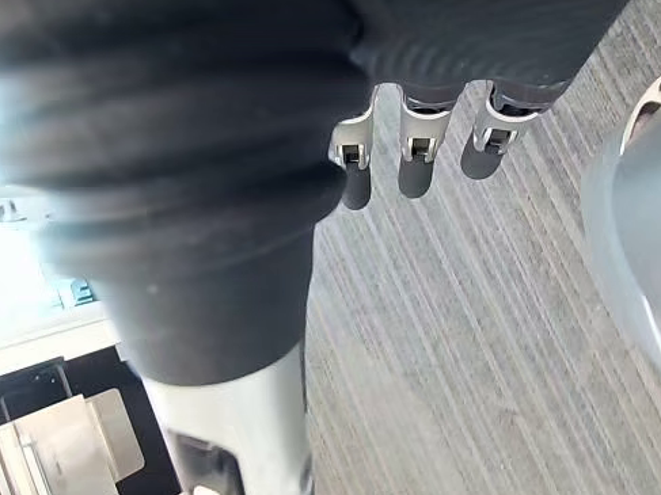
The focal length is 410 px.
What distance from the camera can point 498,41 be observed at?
8.1 cm

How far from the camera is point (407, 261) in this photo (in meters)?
0.790

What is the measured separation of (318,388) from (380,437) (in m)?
0.202

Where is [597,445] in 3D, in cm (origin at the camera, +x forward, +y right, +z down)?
(63.8, 41.4, 30.8)

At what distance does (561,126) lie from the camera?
57.7cm

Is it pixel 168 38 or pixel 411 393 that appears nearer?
pixel 168 38

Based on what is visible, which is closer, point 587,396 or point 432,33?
point 432,33

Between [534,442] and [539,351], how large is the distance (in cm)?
17.5

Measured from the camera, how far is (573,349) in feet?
2.075

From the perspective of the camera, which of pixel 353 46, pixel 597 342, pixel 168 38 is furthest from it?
pixel 597 342

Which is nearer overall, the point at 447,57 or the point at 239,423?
the point at 239,423

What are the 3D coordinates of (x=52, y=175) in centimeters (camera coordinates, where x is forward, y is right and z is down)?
(4.7, -3.3, -0.8)

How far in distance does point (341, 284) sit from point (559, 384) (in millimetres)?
447

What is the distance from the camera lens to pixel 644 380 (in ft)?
1.895

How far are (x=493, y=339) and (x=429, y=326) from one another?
0.392 feet

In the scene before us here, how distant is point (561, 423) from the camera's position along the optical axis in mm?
669

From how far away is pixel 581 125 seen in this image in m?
0.561

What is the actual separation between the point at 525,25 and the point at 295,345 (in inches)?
2.78

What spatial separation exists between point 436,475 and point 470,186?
0.616 m

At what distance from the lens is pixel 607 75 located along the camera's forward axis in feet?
1.746

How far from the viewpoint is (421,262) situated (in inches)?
30.40

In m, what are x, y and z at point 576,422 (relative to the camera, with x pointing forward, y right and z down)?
(0.653, 0.388, 0.278)

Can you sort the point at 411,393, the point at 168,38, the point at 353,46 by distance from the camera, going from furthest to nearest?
the point at 411,393, the point at 353,46, the point at 168,38
